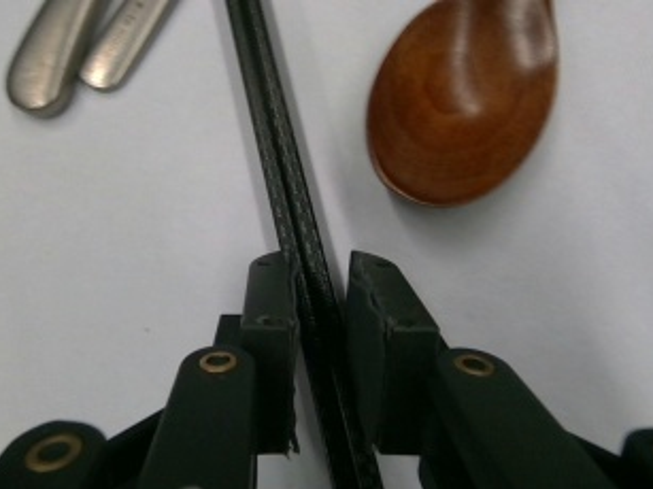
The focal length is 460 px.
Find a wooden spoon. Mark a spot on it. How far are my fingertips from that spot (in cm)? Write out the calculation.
Where the fingertips would meet: at (308, 282), depth ≈ 11.2 cm
Wooden spoon: at (462, 96), depth ≈ 10.7 cm
Forward = object depth - fingertip depth = 10.7 - 11.2 = -0.5 cm
Right of the fingertips ≈ 3.5 cm
Down from the fingertips ≈ -4.3 cm
Total distance = √(forward² + right² + down²) = √((-0.5)² + 3.5² + (-4.3)²) = 5.6 cm
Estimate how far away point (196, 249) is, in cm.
11.7
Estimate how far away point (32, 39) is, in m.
0.127
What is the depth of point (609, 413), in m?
0.106
